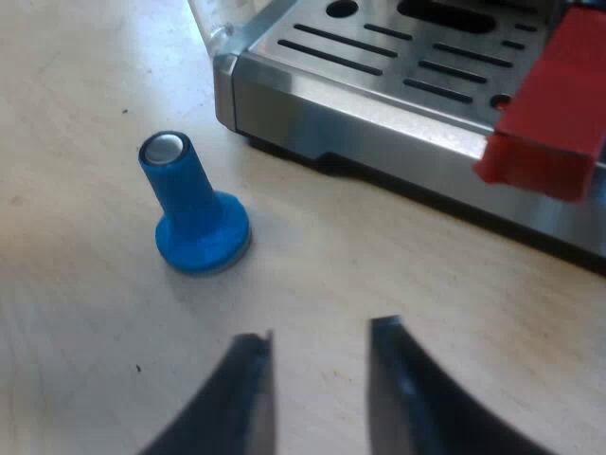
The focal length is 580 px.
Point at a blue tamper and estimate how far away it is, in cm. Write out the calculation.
Pixel: (194, 213)
Endpoints: (182, 132), (211, 272)
Size in the image = √((211 − 182)² + (272 − 132)²) = 143 px
Physical size ≈ 7.3 cm
Distance from the camera = focal length × physical size ÷ size in the image = 580 × 7.3 ÷ 143 = 29.6 cm
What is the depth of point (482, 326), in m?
0.267
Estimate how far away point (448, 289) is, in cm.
28.1
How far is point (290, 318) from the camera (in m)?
0.283
